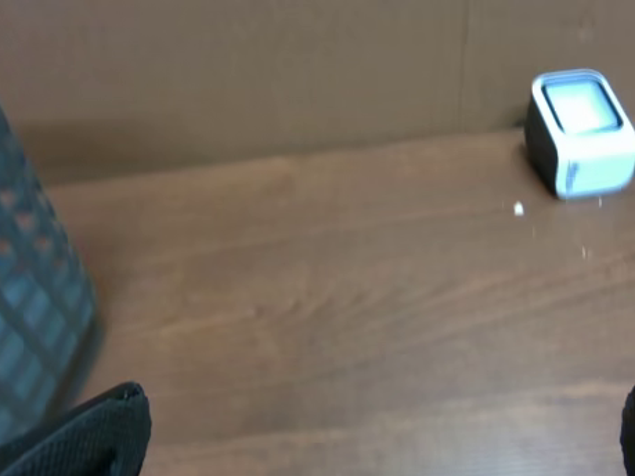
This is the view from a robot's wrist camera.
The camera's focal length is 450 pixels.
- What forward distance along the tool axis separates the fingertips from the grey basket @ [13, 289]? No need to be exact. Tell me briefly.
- About 7 inches.
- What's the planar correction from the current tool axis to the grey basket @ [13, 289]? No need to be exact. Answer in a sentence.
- It's 9 inches left and 3 inches down.
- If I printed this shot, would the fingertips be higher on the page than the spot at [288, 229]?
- No.
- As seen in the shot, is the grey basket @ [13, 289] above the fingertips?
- Yes.
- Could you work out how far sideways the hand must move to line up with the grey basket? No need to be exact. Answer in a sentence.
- That's 9 inches left.
